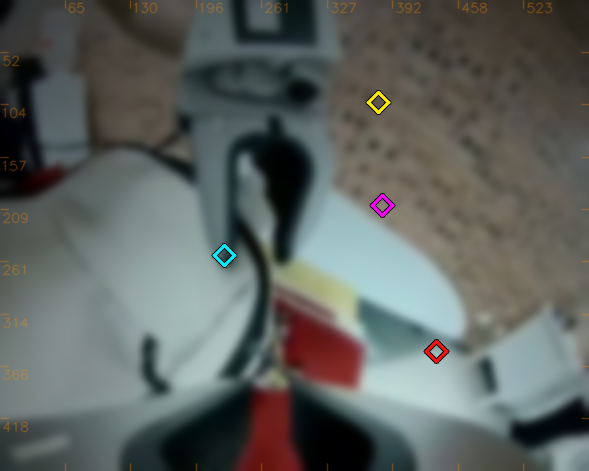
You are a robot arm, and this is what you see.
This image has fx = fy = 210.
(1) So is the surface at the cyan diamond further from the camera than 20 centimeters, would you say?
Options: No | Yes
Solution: No
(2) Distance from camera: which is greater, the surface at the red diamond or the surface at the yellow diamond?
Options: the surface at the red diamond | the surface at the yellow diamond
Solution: the surface at the red diamond
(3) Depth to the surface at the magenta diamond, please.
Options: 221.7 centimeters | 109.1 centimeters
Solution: 109.1 centimeters
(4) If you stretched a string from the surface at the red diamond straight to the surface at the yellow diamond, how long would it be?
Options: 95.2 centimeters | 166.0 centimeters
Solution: 166.0 centimeters
